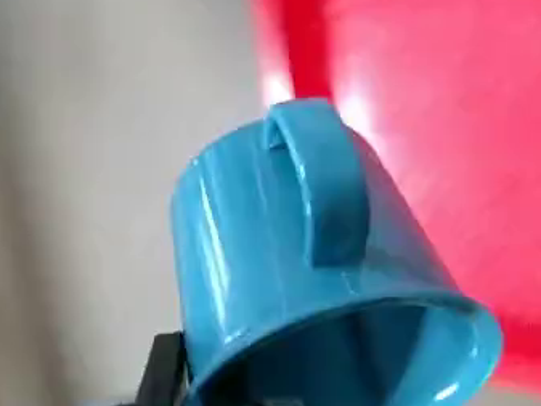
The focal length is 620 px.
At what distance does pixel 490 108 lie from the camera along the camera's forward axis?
0.992 feet

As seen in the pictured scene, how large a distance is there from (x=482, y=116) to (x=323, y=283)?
212 millimetres

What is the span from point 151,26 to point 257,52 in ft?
0.28

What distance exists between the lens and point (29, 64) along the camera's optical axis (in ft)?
1.60

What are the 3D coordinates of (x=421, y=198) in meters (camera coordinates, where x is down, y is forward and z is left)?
(-0.003, 0.338, -0.080)

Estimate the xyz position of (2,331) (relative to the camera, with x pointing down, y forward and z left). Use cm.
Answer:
(13.4, 65.1, 28.2)

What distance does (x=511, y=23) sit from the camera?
0.931 feet

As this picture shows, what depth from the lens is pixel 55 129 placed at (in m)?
0.49

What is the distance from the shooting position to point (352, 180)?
0.12 meters

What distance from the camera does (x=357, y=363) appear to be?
0.18 metres

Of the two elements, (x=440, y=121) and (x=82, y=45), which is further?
(x=82, y=45)

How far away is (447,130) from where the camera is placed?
318mm

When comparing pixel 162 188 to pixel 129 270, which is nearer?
pixel 162 188

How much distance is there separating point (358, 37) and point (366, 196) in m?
0.22

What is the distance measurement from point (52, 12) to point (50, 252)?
0.22m

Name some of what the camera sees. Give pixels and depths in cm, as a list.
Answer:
- glossy blue cup [310,280]: 12.6 cm

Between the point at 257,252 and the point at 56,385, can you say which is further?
the point at 56,385

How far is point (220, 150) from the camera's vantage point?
0.16 metres
